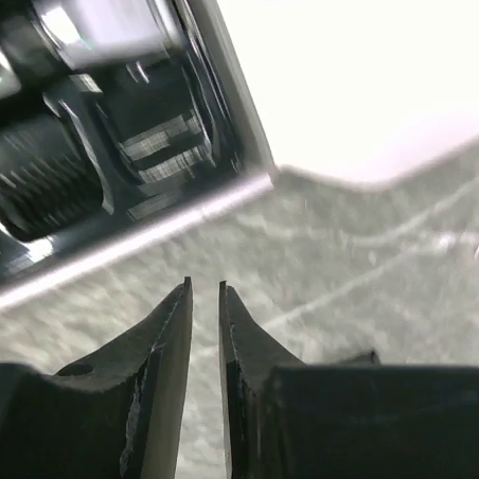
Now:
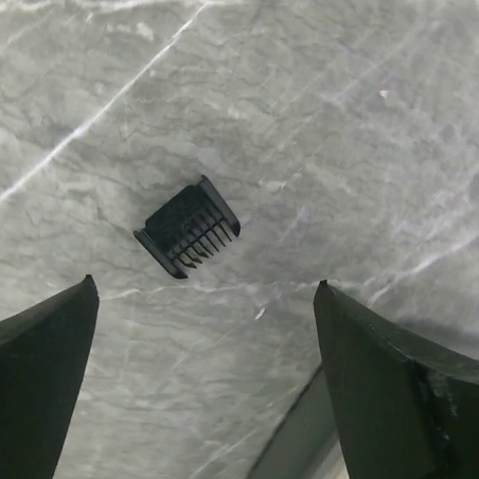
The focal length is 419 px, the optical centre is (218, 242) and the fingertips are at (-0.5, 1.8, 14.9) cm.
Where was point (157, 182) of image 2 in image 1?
[342, 347]
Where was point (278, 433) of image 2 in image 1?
out of view
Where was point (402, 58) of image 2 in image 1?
out of view
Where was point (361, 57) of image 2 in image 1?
out of view
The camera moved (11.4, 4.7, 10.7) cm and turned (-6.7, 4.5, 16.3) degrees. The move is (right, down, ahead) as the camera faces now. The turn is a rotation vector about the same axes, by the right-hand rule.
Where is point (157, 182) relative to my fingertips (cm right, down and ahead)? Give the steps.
Match in image 1: (342, 347)
Lens distortion: small
Without the rotation = (342, 347) rotated by (6.7, -4.5, -16.3) degrees = (322, 262)
Parallax in x = 322 - 157 = 165 px
Pixels from centre = 322 - 218 = 104 px
Depth = (focal length · move right - pixels from centre · move ahead) / parallax = (419 · 11.4 - 104 · 10.7) / 165 = (4776.6 - 1112.8) / 165 = 3663.8 / 165 = 22.2 cm
Right of the camera = (x - centre x) · depth / focal length = (157 - 218) · 22.2 / 419 = -3.2 cm
Down from the camera = (y - centre y) · depth / focal length = (182 - 242) · 22.2 / 419 = -3.2 cm
From the fingertips = (right, down, depth) - fingertips = (-3.2, -3.2, 22.2) - (-0.5, 1.8, 14.9) = (-2.7, -5.0, 7.3) cm
Would closing now pinch that exact spot? no
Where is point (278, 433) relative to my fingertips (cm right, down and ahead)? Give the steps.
Match in image 1: out of view, so can't triangulate
Depth ≈ 31.1 cm
Right of the camera = (x - centre x) · depth / focal length = (278 - 218) · 31.1 / 419 = 4.5 cm
Down from the camera = (y - centre y) · depth / focal length = (433 - 242) · 31.1 / 419 = 14.2 cm
From the fingertips = (right, down, depth) - fingertips = (4.5, 14.2, 31.1) - (-0.5, 1.8, 14.9) = (5.0, 12.4, 16.2) cm
Would closing now pinch that exact spot? no
